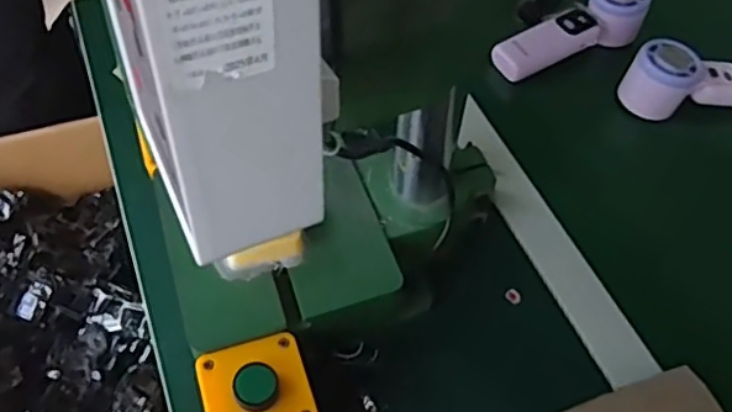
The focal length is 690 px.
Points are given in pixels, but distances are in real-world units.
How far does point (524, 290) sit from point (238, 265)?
22.5 cm

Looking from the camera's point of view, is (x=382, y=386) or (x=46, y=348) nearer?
(x=382, y=386)

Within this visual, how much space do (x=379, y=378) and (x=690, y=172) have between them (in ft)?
1.858

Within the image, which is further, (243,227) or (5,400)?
(5,400)

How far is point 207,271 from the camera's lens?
18.95 inches

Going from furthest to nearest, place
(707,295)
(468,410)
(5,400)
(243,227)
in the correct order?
(707,295)
(5,400)
(468,410)
(243,227)

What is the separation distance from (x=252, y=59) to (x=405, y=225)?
13.71 inches

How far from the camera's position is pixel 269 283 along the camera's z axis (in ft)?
1.582

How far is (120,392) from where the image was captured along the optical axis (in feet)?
2.550

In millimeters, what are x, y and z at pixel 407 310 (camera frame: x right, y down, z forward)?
(31, 77, 518)

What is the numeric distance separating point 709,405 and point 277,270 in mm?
310

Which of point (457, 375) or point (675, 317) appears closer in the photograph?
point (457, 375)

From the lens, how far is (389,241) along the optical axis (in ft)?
1.672

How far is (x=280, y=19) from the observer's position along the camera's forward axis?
6.81 inches

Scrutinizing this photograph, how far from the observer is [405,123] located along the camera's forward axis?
470mm

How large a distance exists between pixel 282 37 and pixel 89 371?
72.1 cm

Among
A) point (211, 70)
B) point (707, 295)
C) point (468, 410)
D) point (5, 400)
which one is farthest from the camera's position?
point (707, 295)

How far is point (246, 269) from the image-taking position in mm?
482

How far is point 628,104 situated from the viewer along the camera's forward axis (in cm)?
65.1

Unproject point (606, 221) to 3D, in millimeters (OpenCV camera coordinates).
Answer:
(321, 20, 943)

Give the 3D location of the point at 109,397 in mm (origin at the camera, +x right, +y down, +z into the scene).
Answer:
(-290, 216, 772)

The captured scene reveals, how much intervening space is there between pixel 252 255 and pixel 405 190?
0.421 ft

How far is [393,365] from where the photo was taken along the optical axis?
50.5 centimetres
